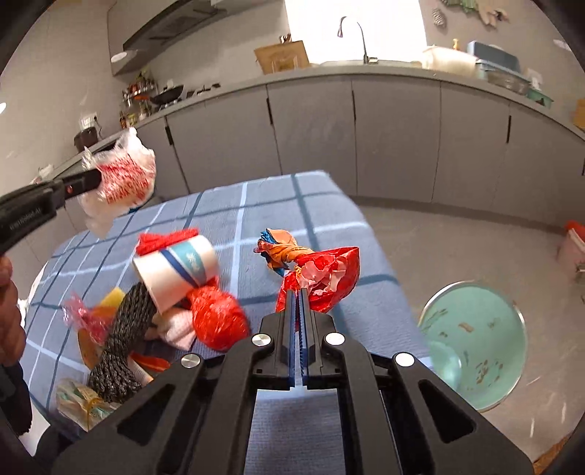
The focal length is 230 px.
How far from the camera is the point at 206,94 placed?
106.2 centimetres

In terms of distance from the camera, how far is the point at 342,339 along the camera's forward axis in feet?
0.250

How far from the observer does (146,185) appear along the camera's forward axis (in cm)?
16.7

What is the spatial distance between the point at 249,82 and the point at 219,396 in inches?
50.19

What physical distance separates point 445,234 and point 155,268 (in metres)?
1.202

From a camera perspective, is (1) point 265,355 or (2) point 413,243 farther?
(2) point 413,243

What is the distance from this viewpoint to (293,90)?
93.9 cm

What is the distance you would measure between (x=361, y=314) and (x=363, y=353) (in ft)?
0.471

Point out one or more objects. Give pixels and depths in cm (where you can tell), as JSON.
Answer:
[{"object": "pale green bin", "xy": [479, 347]}, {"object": "paper cup", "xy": [176, 270], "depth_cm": 20.1}]

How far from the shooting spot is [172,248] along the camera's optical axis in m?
0.213

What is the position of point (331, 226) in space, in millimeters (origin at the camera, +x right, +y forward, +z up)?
(54, 321, 20)

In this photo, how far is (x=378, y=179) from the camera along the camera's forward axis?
110.4cm

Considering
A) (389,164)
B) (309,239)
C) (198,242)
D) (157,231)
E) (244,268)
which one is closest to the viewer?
(198,242)

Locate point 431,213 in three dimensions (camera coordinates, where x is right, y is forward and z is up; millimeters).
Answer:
(785, 1109, 153)

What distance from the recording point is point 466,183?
2.980 ft

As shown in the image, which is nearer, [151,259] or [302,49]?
[151,259]

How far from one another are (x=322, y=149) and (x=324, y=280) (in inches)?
43.45

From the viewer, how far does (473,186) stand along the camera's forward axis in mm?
896
